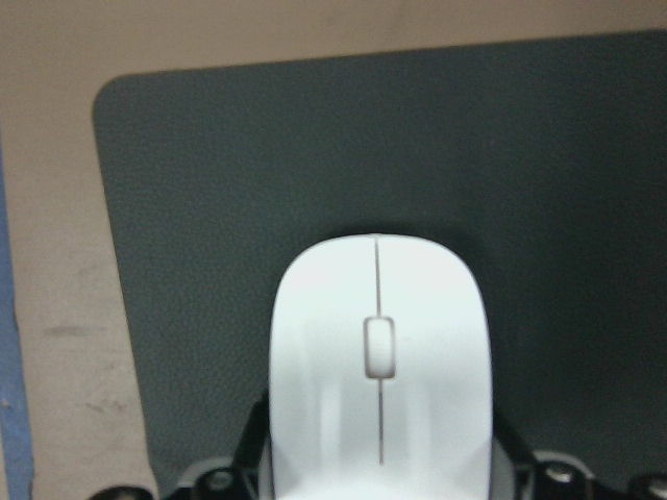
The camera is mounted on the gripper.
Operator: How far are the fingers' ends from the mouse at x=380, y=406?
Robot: about 0.039 m
